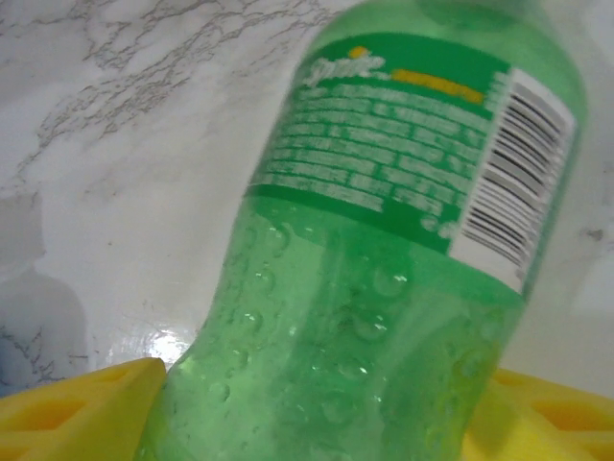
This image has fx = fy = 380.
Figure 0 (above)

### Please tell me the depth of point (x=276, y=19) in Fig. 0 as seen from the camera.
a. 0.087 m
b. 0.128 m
b

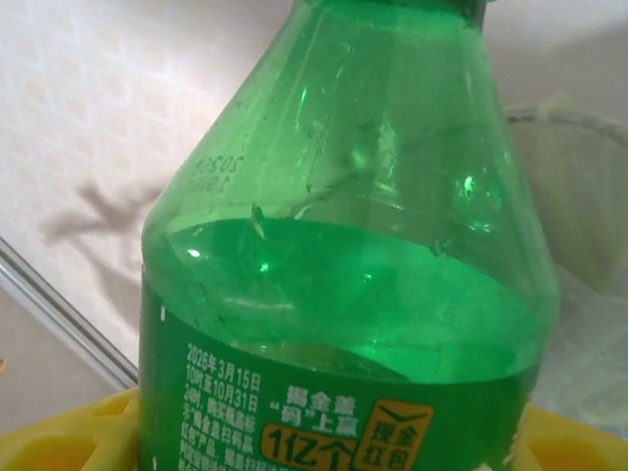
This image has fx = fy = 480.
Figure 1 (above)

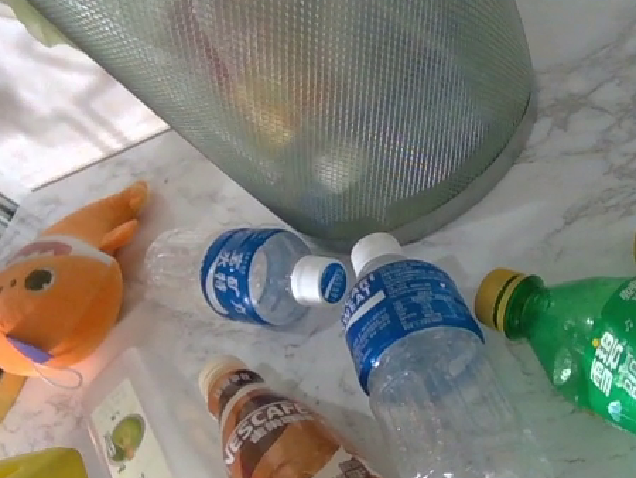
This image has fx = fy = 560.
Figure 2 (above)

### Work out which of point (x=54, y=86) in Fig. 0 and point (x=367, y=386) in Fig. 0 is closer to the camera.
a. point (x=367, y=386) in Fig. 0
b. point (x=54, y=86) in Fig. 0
a

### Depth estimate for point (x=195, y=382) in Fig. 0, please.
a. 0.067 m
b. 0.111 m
a

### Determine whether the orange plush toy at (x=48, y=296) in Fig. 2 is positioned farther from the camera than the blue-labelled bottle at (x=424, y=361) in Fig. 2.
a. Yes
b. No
a

